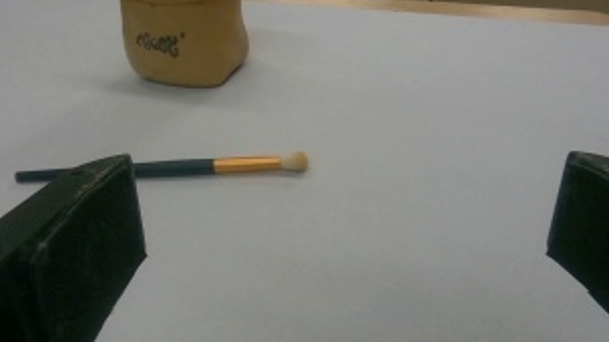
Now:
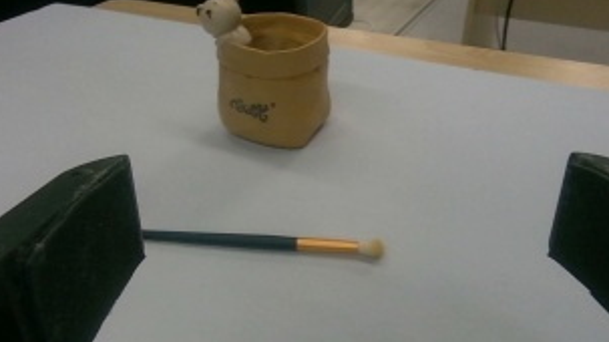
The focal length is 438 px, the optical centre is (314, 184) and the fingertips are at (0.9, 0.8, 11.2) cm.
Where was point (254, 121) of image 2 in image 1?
[164, 58]
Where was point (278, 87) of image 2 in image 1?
[185, 14]
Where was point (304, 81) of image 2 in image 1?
[214, 7]
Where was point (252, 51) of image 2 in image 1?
out of view
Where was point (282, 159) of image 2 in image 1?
[199, 98]
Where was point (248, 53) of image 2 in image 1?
out of view
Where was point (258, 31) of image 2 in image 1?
out of view
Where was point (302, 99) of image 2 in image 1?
[213, 28]
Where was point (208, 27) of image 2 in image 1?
out of view
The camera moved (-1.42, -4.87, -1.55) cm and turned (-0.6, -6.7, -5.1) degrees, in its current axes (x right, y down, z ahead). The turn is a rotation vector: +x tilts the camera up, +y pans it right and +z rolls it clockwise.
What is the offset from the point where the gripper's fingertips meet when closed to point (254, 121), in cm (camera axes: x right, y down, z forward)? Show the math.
Match in image 1: (164, 58)
Lens distortion: small
Corrected for the turn = (164, 58) rotated by (0.6, 6.7, 5.1) degrees = (230, 47)
Shift in y = 47 − 121 = -74 px
Pixels from centre = 47 − 184 = -137 px
Depth = (focal length × move down − pixels from centre × move ahead) / shift = (438 × (-4.87) − (-137) × (-1.55)) / (-74) = (-2133.06 − 212.35) / (-74) = -2345.41 / (-74) = 31.7 cm
Right of the camera = (x − centre x) × depth / focal length = (254 − 314) × 31.7 / 438 = -4.3 cm
Down from the camera = (y − centre y) × depth / focal length = (121 − 184) × 31.7 / 438 = -4.6 cm
Offset = (right, down, depth) − fingertips = (-4.3, -4.6, 31.7) − (0.9, 0.8, 11.2) = (-5.2, -5.4, 20.5) cm
Would closing now pinch that exact spot? no
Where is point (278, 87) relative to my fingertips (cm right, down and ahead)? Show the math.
Match in image 1: (185, 14)
Lens distortion: small
Corrected for the turn = (185, 14) rotated by (0.6, 6.7, 5.1) degrees = (254, 5)
Shift in y = 5 − 87 = -82 px
Pixels from centre = 5 − 184 = -179 px
Depth = (focal length × move down − pixels from centre × move ahead) / shift = (438 × (-4.87) − (-179) × (-1.55)) / (-82) = (-2133.06 − 277.45) / (-82) = -2410.51 / (-82) = 29.4 cm
Right of the camera = (x − centre x) × depth / focal length = (278 − 314) × 29.4 / 438 = -2.4 cm
Down from the camera = (y − centre y) × depth / focal length = (87 − 184) × 29.4 / 438 = -6.5 cm
Offset = (right, down, depth) − fingertips = (-2.4, -6.5, 29.4) − (0.9, 0.8, 11.2) = (-3.3, -7.3, 18.2) cm
Would closing now pinch that exact spot? no
